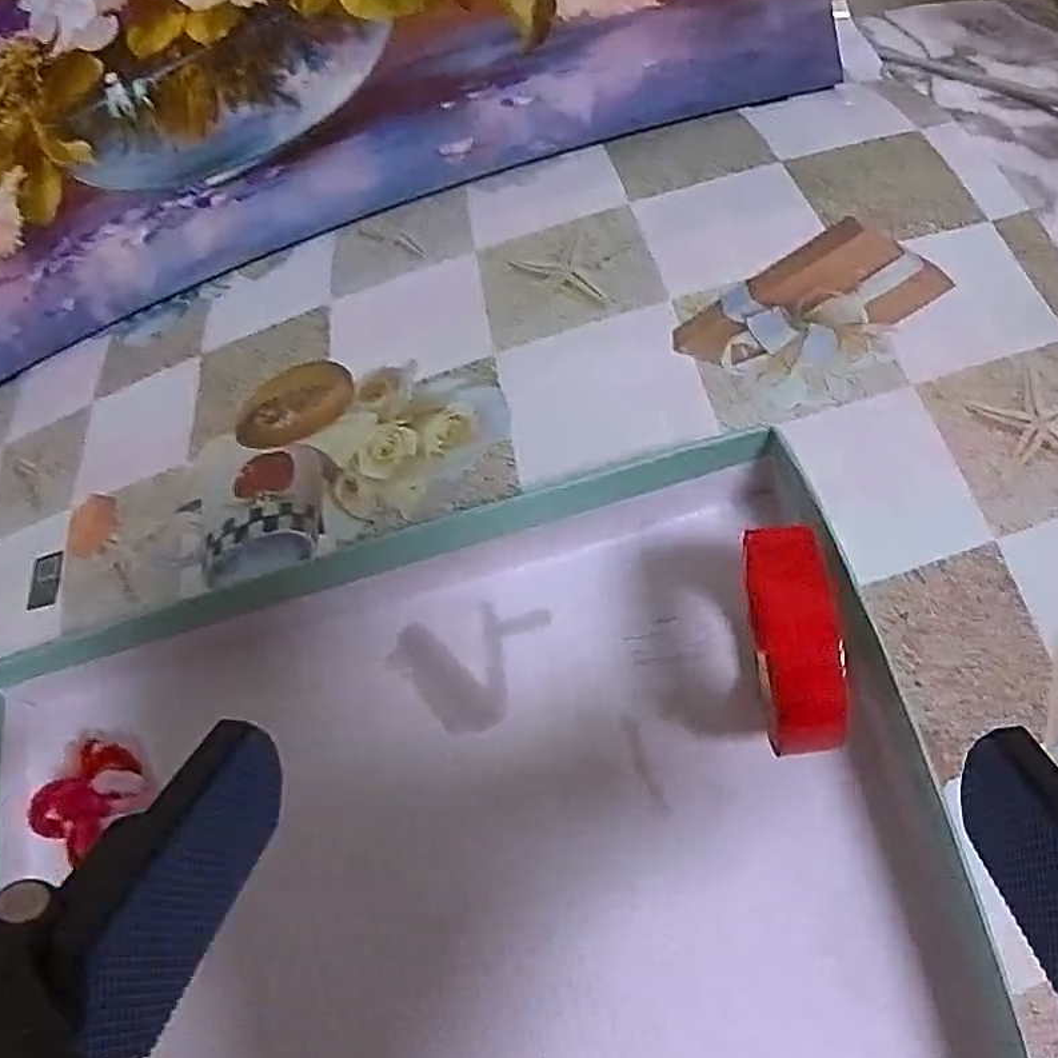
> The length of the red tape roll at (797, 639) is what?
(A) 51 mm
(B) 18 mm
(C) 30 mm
A
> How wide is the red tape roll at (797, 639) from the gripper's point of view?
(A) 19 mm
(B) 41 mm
A
